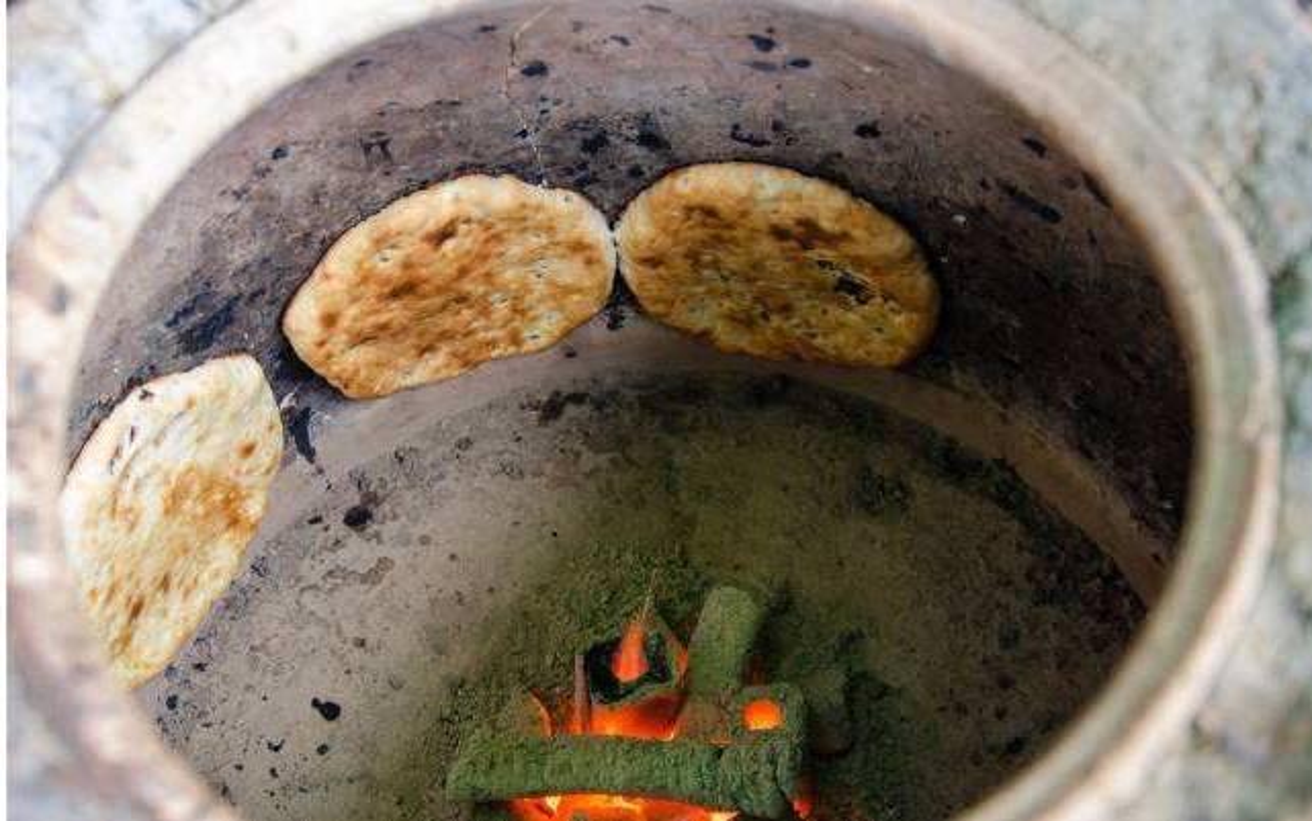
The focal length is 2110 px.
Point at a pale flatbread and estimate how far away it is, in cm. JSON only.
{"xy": [170, 508], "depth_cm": 151.6}
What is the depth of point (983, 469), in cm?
173.6
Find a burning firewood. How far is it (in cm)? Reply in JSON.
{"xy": [719, 662], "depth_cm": 161.9}
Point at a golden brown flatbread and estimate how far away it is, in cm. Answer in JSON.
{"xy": [451, 283], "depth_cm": 163.4}
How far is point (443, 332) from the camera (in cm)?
168.8
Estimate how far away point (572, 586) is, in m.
1.740
